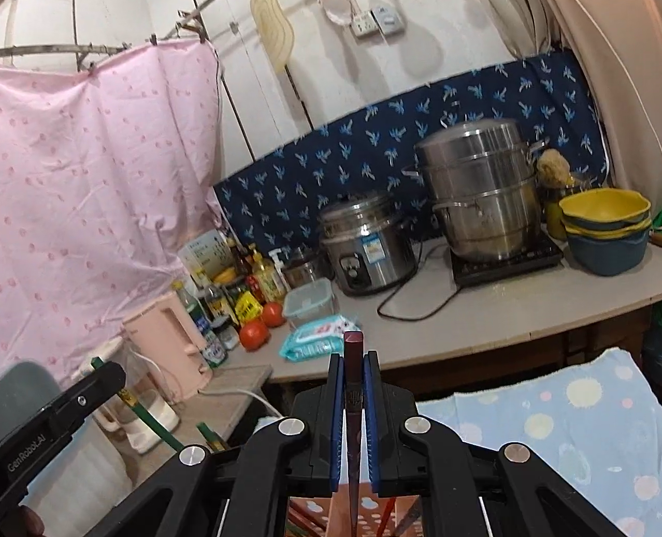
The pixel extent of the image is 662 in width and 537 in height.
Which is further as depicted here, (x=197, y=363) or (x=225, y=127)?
(x=225, y=127)

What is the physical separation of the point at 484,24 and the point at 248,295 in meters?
1.304

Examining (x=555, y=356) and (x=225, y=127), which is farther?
(x=225, y=127)

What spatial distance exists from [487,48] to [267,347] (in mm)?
1249

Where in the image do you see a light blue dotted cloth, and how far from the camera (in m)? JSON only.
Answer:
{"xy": [585, 434], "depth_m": 0.280}

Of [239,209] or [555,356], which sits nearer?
[555,356]

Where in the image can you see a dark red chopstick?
(354, 434)

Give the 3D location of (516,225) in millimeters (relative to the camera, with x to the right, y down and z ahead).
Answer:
(424, -104, 649)

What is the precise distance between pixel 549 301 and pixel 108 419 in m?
1.049

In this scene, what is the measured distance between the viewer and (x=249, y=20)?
3.354 ft

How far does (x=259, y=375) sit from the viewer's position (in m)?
0.686

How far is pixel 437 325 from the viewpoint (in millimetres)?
643

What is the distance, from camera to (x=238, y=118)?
121.7cm

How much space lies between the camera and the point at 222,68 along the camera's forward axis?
44.89 inches

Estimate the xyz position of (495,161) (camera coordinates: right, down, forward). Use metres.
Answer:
(0.353, -0.239, 0.605)

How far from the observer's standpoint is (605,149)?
2.172ft

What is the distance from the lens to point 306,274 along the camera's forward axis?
1.115 metres

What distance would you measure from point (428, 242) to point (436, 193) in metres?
0.419

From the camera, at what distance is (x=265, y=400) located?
64.4 cm
